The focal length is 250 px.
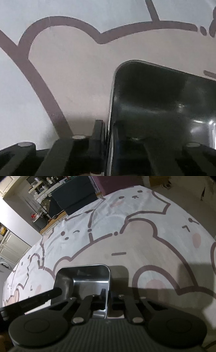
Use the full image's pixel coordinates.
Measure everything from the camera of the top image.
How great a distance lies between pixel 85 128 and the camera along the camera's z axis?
0.660 ft

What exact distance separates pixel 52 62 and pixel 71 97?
0.04m

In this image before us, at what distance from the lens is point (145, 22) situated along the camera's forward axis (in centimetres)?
27.4

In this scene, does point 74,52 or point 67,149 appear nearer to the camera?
point 67,149

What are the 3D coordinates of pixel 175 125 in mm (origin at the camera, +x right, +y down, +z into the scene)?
(60, 34, 214)

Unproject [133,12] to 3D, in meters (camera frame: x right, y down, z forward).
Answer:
(0.030, -0.087, 0.275)

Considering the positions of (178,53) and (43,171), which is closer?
(43,171)

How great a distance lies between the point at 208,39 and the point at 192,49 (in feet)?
0.13

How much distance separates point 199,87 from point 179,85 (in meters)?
0.02

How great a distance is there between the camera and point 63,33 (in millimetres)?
232

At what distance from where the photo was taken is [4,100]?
0.19 m

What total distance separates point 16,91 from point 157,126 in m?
0.12

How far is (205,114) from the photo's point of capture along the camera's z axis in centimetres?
21.9

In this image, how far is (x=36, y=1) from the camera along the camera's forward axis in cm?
23.7

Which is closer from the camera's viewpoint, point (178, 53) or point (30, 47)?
point (30, 47)

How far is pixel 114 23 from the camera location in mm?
259

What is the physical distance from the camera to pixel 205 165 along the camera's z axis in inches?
3.17
